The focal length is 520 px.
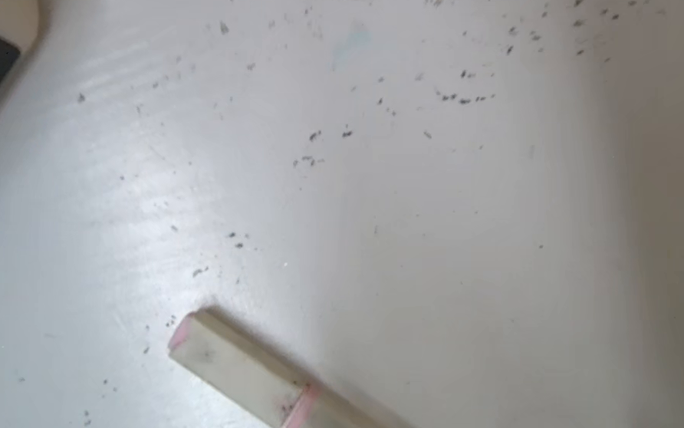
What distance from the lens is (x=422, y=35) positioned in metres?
0.146

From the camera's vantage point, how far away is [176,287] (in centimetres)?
15.3

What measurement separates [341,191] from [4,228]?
9.7cm

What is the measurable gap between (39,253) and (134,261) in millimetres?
27

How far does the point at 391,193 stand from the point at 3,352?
0.120m

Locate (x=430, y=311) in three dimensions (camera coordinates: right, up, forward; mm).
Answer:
(26, -27, 146)

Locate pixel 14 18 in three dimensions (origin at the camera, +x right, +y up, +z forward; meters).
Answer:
(-0.084, 0.047, 0.144)

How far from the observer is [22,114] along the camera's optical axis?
0.156 meters

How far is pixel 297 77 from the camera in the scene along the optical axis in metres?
0.149

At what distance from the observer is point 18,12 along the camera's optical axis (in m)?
0.145

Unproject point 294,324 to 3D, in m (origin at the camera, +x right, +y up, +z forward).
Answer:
(-0.013, -0.030, 0.150)

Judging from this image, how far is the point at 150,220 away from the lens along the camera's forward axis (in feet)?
0.503

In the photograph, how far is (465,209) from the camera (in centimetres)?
14.5

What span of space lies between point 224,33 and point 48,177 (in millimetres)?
63

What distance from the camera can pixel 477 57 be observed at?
0.144 m

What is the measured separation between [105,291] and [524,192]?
12.3cm

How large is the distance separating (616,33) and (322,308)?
111mm

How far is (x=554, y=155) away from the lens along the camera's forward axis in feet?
0.468
